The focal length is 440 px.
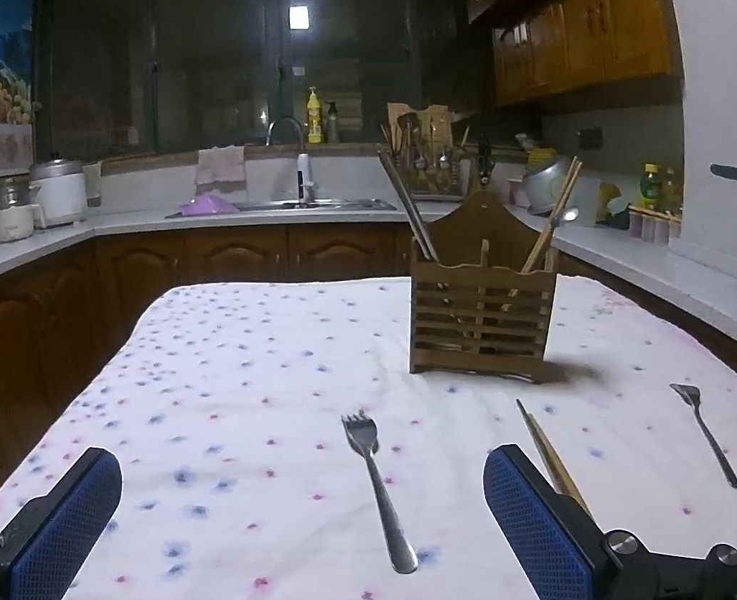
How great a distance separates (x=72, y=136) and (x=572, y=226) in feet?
7.602

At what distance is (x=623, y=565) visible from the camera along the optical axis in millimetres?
57

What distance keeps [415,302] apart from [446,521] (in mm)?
228

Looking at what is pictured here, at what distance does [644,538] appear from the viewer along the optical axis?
218 millimetres

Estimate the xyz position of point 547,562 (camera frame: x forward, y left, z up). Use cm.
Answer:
(7.1, -3.7, -5.0)

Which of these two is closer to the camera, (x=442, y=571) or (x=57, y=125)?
(x=442, y=571)

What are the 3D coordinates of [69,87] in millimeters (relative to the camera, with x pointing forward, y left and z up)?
(1755, 1517, 1170)

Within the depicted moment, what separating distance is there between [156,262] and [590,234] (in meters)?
1.381

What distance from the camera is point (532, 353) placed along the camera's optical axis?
1.412ft

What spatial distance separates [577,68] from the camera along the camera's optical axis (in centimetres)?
122.8

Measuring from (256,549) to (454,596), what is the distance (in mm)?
115

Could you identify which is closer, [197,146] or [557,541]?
[557,541]

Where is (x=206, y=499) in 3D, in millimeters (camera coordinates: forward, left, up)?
(255, 103, -131)

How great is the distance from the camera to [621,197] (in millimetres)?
1341

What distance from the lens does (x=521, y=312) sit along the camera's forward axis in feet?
1.373

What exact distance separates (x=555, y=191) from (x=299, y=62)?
1320 mm

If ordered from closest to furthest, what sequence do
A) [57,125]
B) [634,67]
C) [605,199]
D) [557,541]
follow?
[557,541]
[634,67]
[605,199]
[57,125]

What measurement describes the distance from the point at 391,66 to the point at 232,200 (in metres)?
1.008

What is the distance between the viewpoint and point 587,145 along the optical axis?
5.516 ft

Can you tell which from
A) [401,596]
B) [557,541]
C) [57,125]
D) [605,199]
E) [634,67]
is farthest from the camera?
[57,125]

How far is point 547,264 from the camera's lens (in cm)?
41.4

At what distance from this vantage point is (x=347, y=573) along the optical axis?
0.208 metres

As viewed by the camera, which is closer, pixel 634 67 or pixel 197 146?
pixel 634 67
